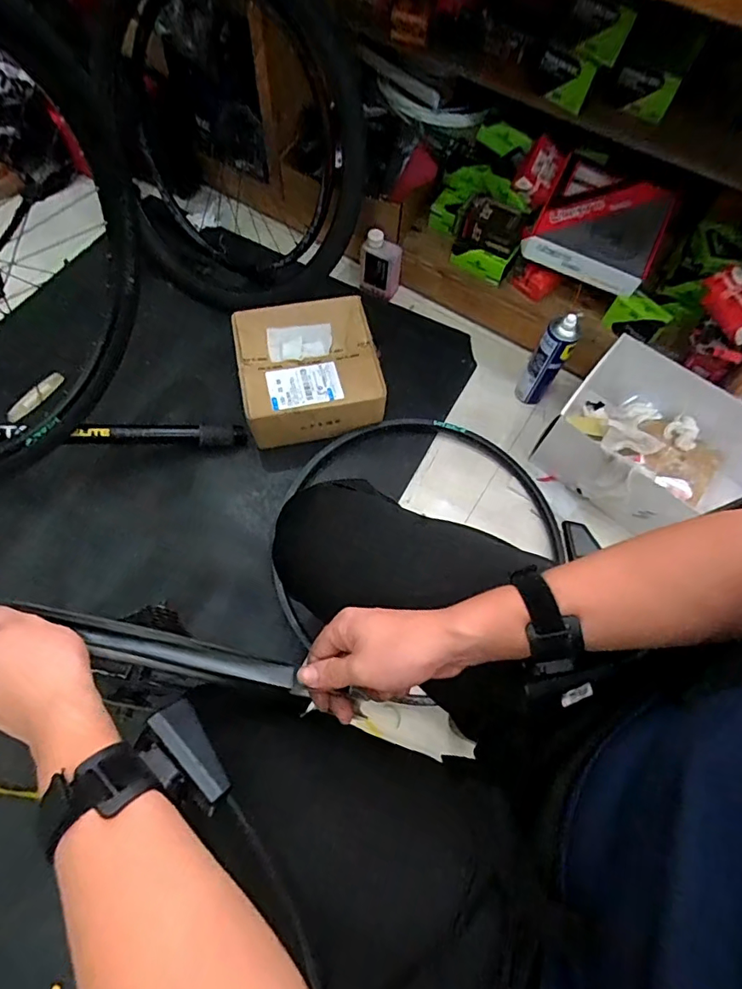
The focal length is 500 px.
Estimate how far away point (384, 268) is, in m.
1.134
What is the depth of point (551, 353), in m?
1.024
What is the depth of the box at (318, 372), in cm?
103.0
